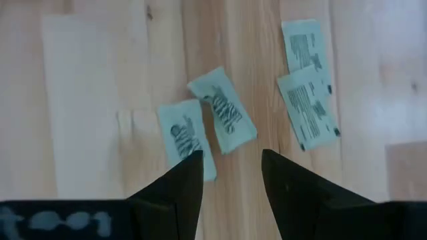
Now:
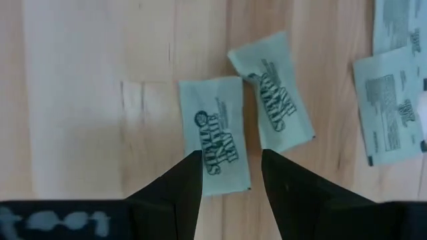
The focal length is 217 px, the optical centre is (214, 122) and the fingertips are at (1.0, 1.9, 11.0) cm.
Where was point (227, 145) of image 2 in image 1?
[196, 146]
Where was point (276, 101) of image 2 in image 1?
[225, 112]
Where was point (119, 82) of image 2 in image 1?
[114, 112]
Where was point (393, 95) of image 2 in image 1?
[308, 99]
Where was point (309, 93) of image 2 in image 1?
[249, 104]
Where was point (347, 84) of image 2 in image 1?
[275, 95]
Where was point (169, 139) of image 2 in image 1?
[153, 147]
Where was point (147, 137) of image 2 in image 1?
[138, 147]
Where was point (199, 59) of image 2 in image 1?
[168, 90]
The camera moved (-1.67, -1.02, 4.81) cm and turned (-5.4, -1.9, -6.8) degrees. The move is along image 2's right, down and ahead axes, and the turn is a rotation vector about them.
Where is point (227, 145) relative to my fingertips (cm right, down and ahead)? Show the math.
Same point in image 1: (196, 146)
Lens distortion: small
Corrected for the turn = (196, 146) rotated by (5.4, 1.9, 6.8) degrees = (202, 124)
Parallax in x = 202 - 227 = -25 px
Pixels from centre = 202 - 214 = -12 px
Depth = (focal length * move right - pixels from centre * move ahead) / parallax = (217 * (-1.67) - (-12) * 4.81) / (-25) = (-362.39 - (-57.72)) / (-25) = -304.67 / (-25) = 12.2 cm
Right of the camera = (x - centre x) * depth / focal length = (227 - 214) * 12.2 / 217 = 0.7 cm
Down from the camera = (y - centre y) * depth / focal length = (145 - 122) * 12.2 / 217 = 1.3 cm
Offset = (right, down, depth) - fingertips = (0.7, 1.3, 12.2) - (1.0, 1.9, 11.0) = (-0.3, -0.6, 1.2) cm
Between the fingers? maybe
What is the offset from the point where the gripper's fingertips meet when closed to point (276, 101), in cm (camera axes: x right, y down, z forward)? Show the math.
Same point in image 1: (225, 112)
Lens distortion: small
Corrected for the turn = (225, 112) rotated by (5.4, 1.9, 6.8) degrees = (235, 93)
Parallax in x = 235 - 276 = -41 px
Pixels from centre = 235 - 214 = 21 px
Depth = (focal length * move right - pixels from centre * move ahead) / parallax = (217 * (-1.67) - 21 * 4.81) / (-41) = (-362.39 - 101.01) / (-41) = -463.4 / (-41) = 11.3 cm
Right of the camera = (x - centre x) * depth / focal length = (276 - 214) * 11.3 / 217 = 3.2 cm
Down from the camera = (y - centre y) * depth / focal length = (101 - 122) * 11.3 / 217 = -1.1 cm
Offset = (right, down, depth) - fingertips = (3.2, -1.1, 11.3) - (1.0, 1.9, 11.0) = (2.2, -3.0, 0.3) cm
Between the fingers? no
